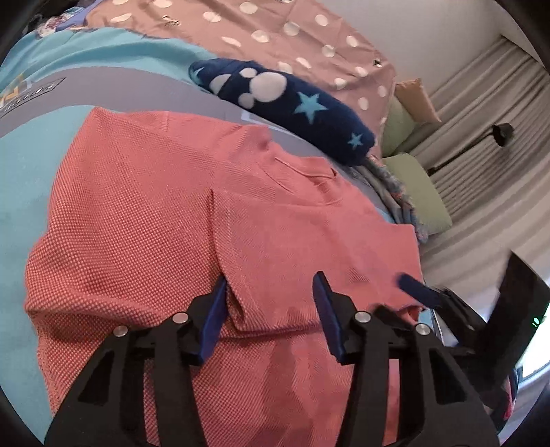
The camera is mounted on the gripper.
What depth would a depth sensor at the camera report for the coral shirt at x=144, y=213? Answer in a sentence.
It's roughly 102 mm from the lens.
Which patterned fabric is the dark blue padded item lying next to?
The dark blue padded item is next to a pinkish-brown fabric with pale dots.
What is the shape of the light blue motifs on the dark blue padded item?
Five-pointed stars
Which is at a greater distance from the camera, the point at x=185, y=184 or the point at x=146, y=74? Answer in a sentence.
The point at x=146, y=74 is more distant.
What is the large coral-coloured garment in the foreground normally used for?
Being worn as clothing
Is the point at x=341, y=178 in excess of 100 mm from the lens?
yes
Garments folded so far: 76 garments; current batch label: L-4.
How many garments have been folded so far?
So far, 76 garments have been folded.
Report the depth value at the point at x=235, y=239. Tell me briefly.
Estimated at 132 mm.
